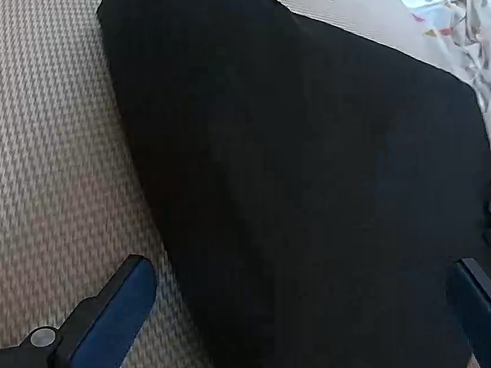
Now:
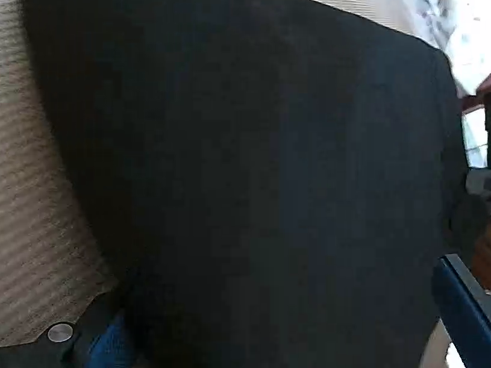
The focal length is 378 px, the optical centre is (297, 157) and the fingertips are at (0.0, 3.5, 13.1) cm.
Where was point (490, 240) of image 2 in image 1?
out of view
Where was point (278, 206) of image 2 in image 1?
[324, 210]
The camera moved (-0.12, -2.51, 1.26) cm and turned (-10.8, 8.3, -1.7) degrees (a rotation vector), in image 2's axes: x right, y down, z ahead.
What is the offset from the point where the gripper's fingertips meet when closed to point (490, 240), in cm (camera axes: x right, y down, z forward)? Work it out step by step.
Same point in image 1: out of view, so can't triangulate
Depth ~ 32.0 cm
Right of the camera ~ 18.4 cm
Down from the camera ~ 7.9 cm
From the fingertips = (right, down, depth) - fingertips = (18.4, 7.9, 32.0) - (0.0, 3.5, 13.1) = (18.4, 4.4, 18.9) cm
Between the fingers? no
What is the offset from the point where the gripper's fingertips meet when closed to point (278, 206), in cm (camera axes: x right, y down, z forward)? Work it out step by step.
Same point in image 1: (324, 210)
Lens distortion: small
With the camera's turn undone = (324, 210) rotated by (10.8, -8.3, 1.7) degrees = (268, 138)
Disparity in y = 138 - 206 = -68 px
Pixels from centre = 138 - 157 = -19 px
Depth = (focal length * move down - pixels from centre * move ahead) / disparity = (378 * (-2.51) - (-19) * 1.26) / (-68) = (-948.78 - (-23.94)) / (-68) = -924.84 / (-68) = 13.6 cm
Right of the camera = (x - centre x) * depth / focal length = (278 - 297) * 13.6 / 378 = -0.7 cm
Down from the camera = (y - centre y) * depth / focal length = (206 - 157) * 13.6 / 378 = 1.8 cm
From the fingertips = (right, down, depth) - fingertips = (-0.7, 1.8, 13.6) - (0.0, 3.5, 13.1) = (-0.7, -1.7, 0.5) cm
Between the fingers? maybe
